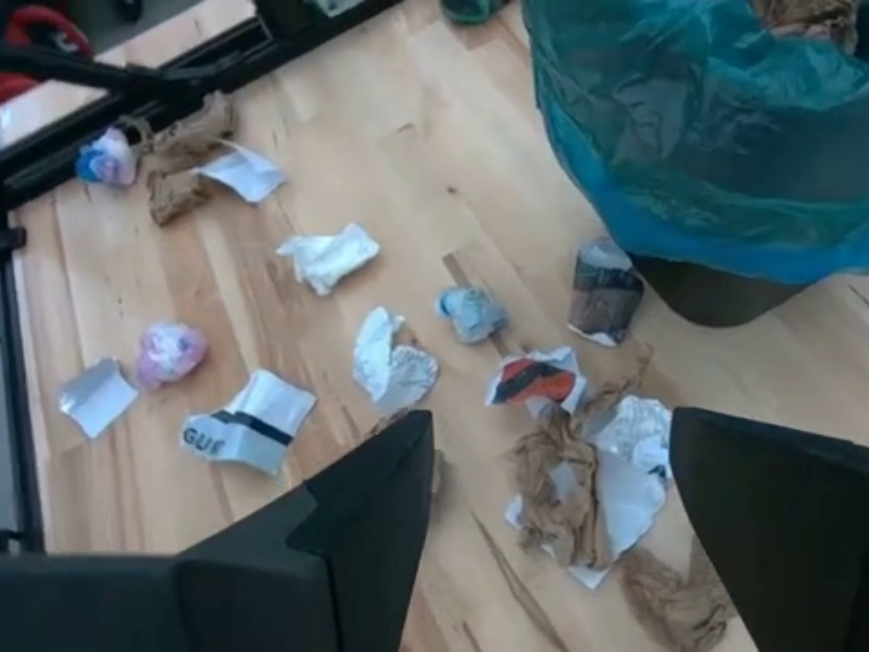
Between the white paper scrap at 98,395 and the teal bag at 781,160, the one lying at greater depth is the white paper scrap.
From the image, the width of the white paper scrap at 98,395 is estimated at 5.1 cm.
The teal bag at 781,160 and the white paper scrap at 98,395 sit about 51.5 cm from each other.
